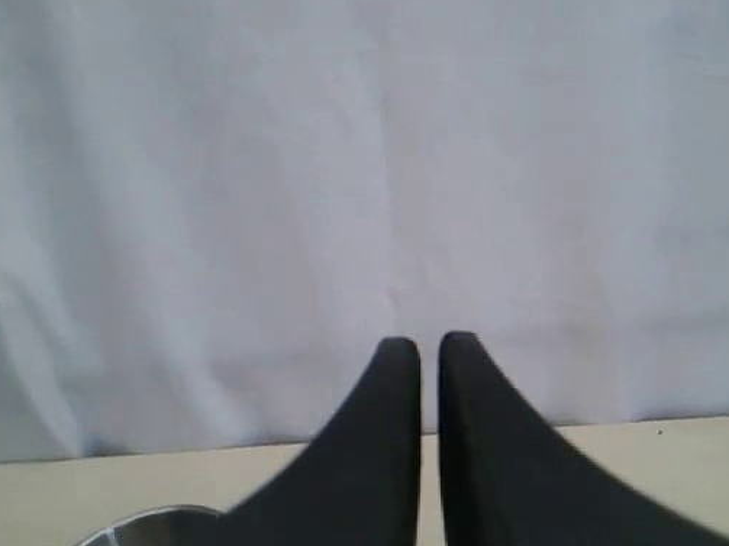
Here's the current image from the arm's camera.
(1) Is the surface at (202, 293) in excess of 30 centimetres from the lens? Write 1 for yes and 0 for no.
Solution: 1
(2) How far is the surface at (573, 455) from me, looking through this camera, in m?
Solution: 0.078 metres
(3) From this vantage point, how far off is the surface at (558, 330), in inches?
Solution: 29.5 inches
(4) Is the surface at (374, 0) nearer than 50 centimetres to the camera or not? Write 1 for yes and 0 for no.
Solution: 0
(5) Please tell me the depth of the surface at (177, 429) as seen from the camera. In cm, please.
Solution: 88.2 centimetres
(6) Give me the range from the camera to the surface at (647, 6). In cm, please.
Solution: 61.0 centimetres
